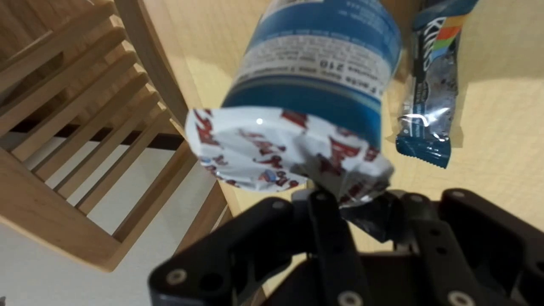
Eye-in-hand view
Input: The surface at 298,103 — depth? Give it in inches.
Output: 4.8 inches
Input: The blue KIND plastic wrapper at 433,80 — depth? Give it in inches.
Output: 8.1 inches
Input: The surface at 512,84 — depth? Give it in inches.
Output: 8.6 inches
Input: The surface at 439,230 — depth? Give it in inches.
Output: 3.8 inches
